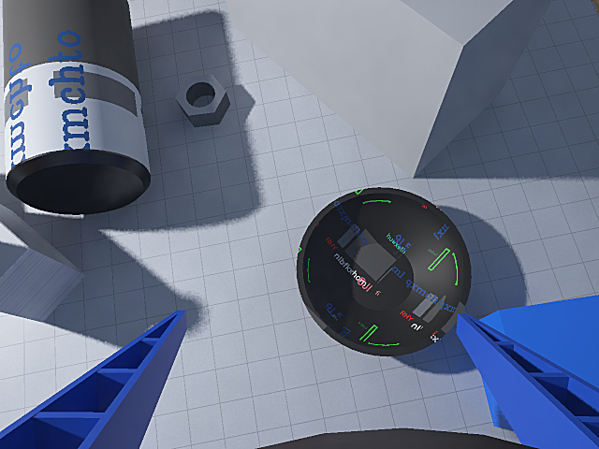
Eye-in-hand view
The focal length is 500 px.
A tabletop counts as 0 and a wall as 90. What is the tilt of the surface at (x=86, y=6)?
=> 38°
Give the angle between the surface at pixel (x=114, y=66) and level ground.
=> 59°
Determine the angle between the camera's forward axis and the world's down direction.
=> 19°
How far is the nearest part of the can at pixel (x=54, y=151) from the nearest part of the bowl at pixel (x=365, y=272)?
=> 0.085m
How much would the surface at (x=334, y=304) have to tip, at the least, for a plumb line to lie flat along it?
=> 53°
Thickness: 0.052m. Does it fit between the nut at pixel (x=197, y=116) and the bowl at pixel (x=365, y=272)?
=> yes
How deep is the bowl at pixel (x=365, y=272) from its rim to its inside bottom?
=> 0.019m
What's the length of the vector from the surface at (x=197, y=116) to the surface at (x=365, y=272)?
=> 0.129m
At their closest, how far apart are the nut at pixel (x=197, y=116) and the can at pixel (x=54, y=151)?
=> 0.019m
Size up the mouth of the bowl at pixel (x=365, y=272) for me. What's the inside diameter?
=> 0.077m
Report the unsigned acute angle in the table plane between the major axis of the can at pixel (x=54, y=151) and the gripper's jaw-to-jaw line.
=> 77°
